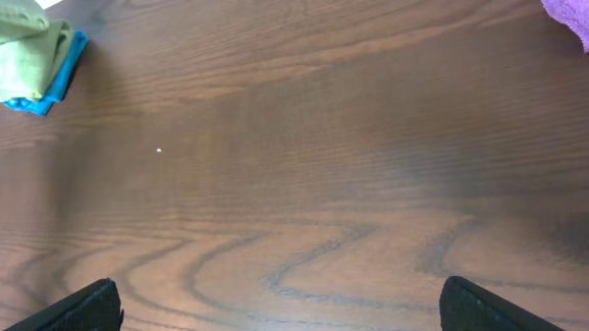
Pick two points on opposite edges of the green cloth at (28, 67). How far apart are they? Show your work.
Actual size ≈ 9.5 cm
Endpoints: (17, 40), (41, 96)
Apparent size = sqrt((41 - 17)^2 + (96 - 40)^2) = 61 px
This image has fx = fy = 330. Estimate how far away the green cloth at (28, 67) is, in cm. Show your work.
Distance from the camera = focal length * actual size / apparent size = 330 * 9.5 / 61 = 51.4 cm
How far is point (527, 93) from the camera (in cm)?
27.3
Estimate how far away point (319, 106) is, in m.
0.351
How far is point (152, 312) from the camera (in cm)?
35.8
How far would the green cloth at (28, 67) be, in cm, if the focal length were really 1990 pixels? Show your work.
Distance from the camera = focal length * actual size / apparent size = 1990 * 9.5 / 61 = 309.9 cm
